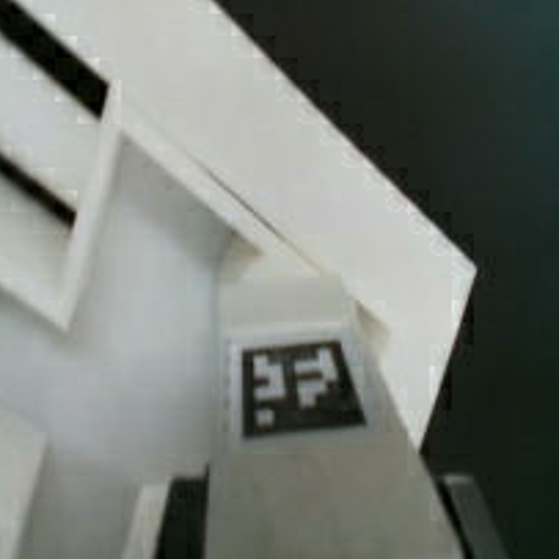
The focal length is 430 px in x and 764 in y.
Q: Please report the distance between the lens and the stepped white panel at pixel (78, 218). Give it in centimeters.
A: Somewhere near 10.9 cm.
Q: Which one's further back, point (48, 95) or point (166, 262)?
A: I think point (166, 262).
Q: Which is at a greater distance from the camera, point (70, 419) or point (1, 276)?
A: Point (70, 419) is further away.
Q: From the camera's point of view, is point (337, 196) or point (9, 430) farther away?
A: That would be point (9, 430).
